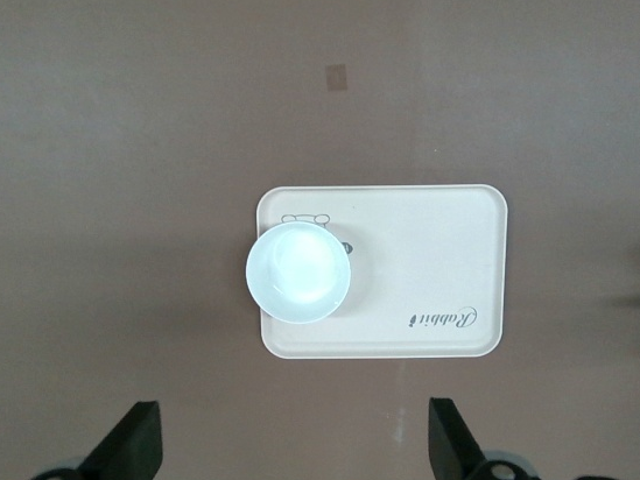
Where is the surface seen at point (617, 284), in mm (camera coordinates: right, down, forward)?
(377, 57, 564)

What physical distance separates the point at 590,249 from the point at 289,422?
1.469ft

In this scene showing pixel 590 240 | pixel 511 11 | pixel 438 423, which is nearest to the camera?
pixel 438 423

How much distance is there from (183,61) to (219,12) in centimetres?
7.1

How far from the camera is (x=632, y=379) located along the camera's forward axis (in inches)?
22.95

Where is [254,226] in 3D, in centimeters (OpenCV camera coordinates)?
(-8.2, -1.7, 56.7)

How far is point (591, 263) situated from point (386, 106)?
325 millimetres

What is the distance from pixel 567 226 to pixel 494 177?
111 millimetres

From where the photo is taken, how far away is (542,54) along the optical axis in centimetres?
52.3

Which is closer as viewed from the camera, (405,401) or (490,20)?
(490,20)

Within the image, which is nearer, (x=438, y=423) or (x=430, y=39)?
(x=438, y=423)

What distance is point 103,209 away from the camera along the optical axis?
569 millimetres

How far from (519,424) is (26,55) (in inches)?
30.68

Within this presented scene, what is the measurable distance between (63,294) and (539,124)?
63.5 centimetres

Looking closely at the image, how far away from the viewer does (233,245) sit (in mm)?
571

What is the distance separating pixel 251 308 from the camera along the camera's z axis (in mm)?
583

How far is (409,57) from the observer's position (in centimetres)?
52.9

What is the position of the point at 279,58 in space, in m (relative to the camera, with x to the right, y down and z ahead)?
(-0.048, -0.215, 0.534)

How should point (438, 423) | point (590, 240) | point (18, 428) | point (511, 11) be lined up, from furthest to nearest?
point (18, 428) > point (590, 240) > point (511, 11) > point (438, 423)

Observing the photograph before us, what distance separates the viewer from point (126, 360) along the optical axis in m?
0.600

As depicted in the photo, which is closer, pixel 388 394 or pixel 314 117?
pixel 314 117

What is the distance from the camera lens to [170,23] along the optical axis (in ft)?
1.744

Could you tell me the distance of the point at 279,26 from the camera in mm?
528
